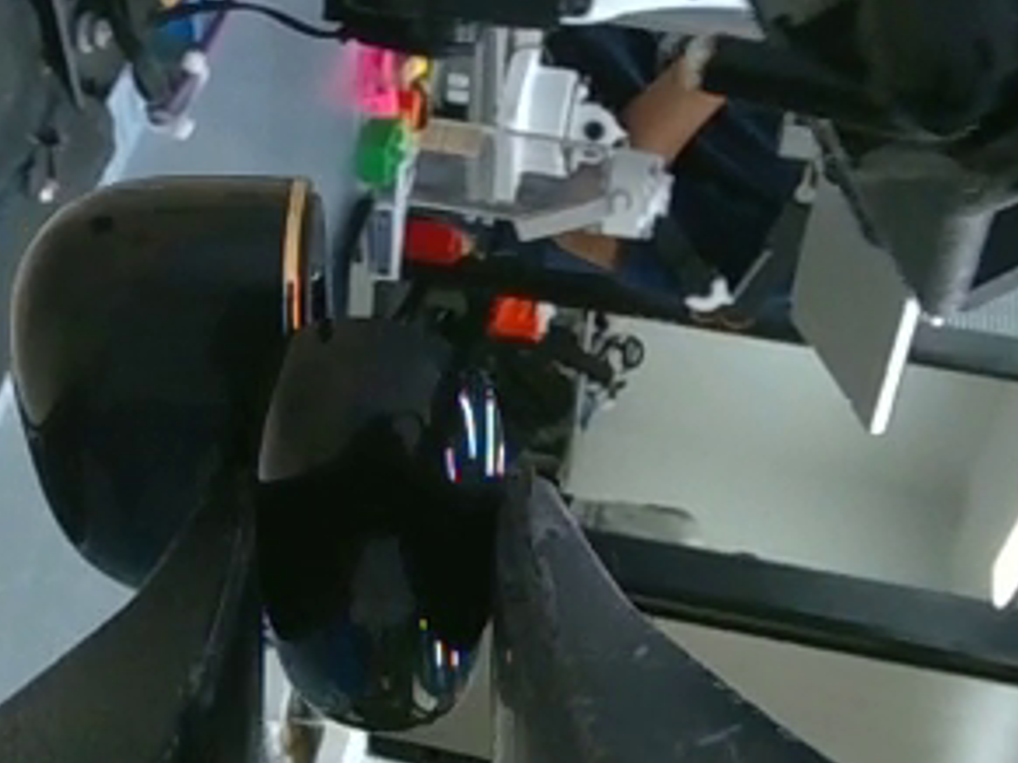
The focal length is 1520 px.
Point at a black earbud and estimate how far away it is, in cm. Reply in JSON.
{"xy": [162, 281], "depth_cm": 13.9}
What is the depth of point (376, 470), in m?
0.13
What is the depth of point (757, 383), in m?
5.77
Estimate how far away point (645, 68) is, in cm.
148.9
